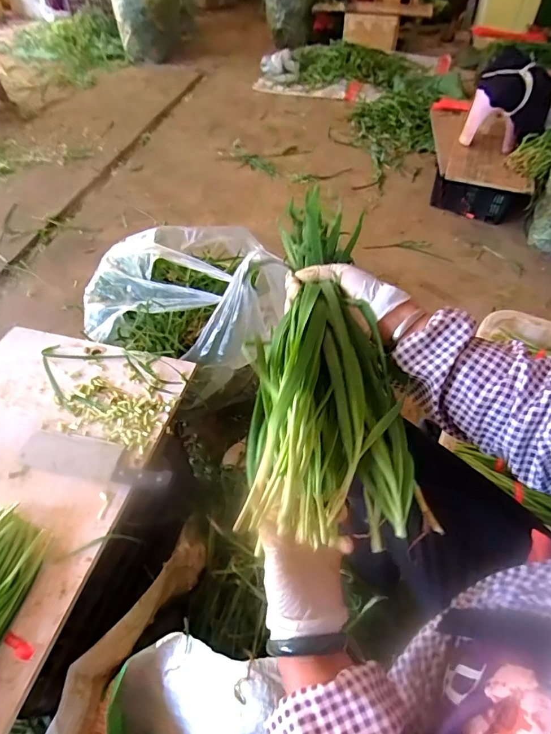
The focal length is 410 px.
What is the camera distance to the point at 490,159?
6.151 ft

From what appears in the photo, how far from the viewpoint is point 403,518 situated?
355 millimetres

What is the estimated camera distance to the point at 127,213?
6.182 ft

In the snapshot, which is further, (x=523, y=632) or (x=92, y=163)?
(x=92, y=163)

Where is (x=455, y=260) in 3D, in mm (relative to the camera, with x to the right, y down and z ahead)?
(758, -432, 1750)

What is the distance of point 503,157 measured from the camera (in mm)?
1844

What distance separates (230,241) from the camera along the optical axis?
3.669ft

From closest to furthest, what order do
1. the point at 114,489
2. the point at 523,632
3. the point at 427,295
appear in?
the point at 523,632 → the point at 114,489 → the point at 427,295

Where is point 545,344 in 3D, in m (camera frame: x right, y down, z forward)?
(0.578, -0.044, 0.870)

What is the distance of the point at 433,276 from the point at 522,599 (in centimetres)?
150.4

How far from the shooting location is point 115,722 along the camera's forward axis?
1.695 feet

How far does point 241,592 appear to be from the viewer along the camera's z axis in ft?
2.249

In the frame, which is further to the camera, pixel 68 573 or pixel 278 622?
pixel 68 573

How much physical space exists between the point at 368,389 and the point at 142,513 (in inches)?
18.13

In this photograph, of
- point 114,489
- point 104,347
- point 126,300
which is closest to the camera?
point 114,489

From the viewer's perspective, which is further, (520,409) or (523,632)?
(520,409)

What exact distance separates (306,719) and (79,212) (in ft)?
6.814

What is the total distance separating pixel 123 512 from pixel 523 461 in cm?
56.9

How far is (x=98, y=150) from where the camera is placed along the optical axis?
7.907 feet

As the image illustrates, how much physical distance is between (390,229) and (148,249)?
1.261 meters

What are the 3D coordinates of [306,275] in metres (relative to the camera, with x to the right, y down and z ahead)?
(0.040, -0.108, 0.517)

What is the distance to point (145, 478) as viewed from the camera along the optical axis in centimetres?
63.6

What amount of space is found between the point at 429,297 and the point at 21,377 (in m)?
1.361
